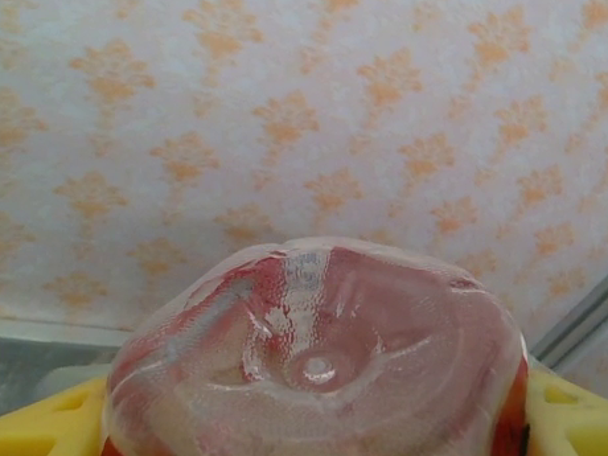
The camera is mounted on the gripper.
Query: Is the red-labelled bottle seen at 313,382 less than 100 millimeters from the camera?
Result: yes
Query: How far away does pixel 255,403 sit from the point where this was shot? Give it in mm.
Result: approx. 69 millimeters
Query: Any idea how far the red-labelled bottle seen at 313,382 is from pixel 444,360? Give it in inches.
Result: approx. 0.7 inches
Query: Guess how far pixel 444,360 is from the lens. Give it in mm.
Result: approx. 69 millimeters
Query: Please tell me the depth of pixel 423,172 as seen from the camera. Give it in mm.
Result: approx. 506 millimeters
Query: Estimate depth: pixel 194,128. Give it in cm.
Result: approx. 43.9 centimeters
